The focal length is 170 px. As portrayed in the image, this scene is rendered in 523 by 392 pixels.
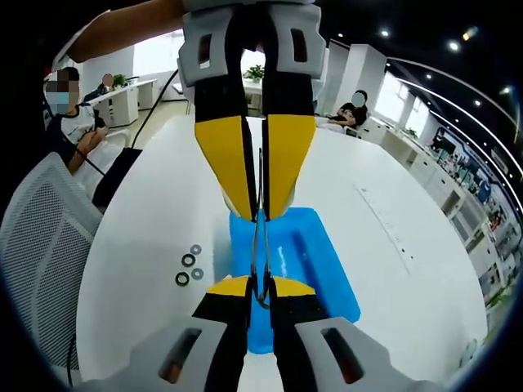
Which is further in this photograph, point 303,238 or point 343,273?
point 303,238

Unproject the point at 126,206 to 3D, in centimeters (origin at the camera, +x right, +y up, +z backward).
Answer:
(-24.7, -1.2, -23.9)

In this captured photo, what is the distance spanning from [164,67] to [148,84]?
76.0 centimetres

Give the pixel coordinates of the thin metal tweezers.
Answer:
[260, 246]

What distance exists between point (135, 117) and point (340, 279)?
3.880 metres

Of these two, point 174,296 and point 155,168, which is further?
point 155,168

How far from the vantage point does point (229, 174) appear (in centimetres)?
7.2

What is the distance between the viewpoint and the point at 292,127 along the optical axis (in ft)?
0.218

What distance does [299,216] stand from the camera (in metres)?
0.244

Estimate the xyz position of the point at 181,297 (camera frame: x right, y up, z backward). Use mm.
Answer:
(-98, -117, -164)

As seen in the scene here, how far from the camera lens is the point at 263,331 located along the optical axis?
0.499 ft

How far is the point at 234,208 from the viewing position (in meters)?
0.077

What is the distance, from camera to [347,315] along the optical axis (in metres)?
0.140

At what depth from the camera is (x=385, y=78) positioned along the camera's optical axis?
2765 millimetres

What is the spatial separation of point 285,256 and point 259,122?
588 millimetres

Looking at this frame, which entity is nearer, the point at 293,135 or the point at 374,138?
the point at 293,135

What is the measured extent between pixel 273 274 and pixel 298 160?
0.182m

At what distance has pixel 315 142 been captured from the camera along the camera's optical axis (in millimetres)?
606
